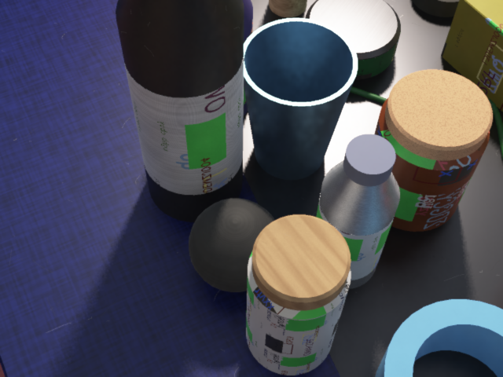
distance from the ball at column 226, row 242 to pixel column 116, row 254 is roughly 0.11 m
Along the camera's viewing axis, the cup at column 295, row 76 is 0.57 m out.
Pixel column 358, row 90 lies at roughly 0.63 m from the camera.
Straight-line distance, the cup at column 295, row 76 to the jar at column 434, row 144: 0.14 m.
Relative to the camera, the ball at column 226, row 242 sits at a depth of 0.48 m.
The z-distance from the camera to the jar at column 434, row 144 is 0.47 m.
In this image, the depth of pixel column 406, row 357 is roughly 0.46 m.
